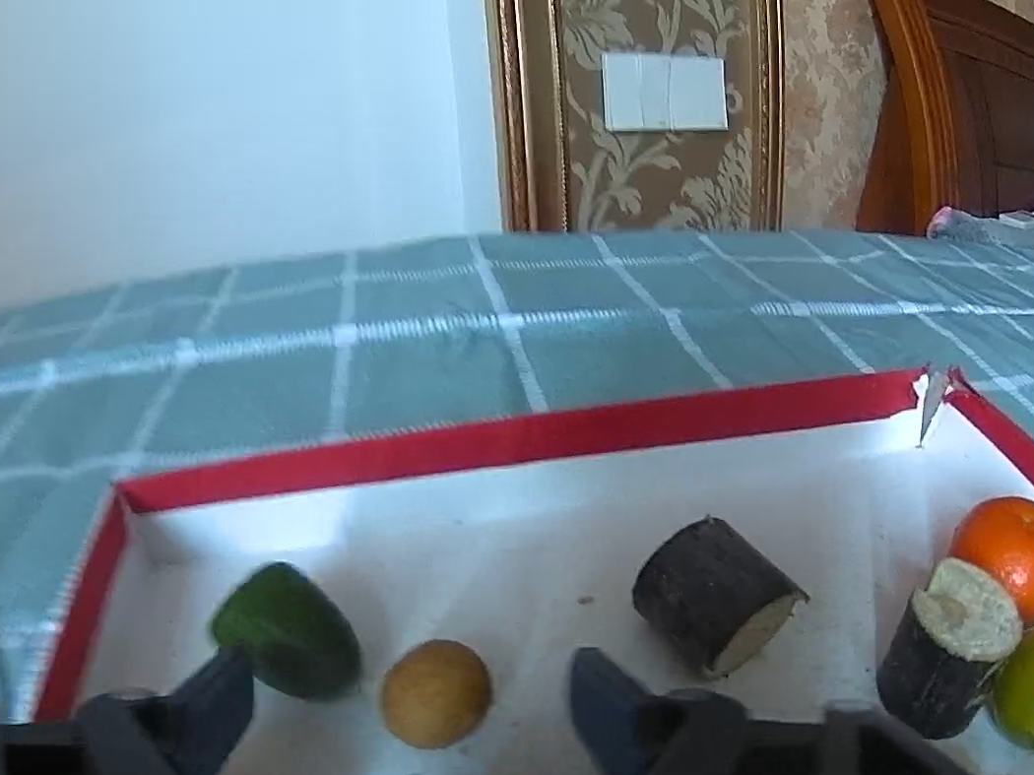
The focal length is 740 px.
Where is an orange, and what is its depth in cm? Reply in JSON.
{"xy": [1015, 540], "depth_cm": 16.1}
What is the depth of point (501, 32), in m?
0.620
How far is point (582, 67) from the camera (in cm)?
66.8
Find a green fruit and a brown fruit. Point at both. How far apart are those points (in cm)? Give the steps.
Green fruit: pixel (304, 651), depth ≈ 17.5 cm
Brown fruit: pixel (435, 695), depth ≈ 16.0 cm
Gap across the image ≈ 3.2 cm
Depth gap = 17.5 − 16.0 = 1.5 cm
Distance = √(gap across the image² + depth gap²) = √(3.2² + 1.5²) = 3.5 cm
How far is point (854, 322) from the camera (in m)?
0.372
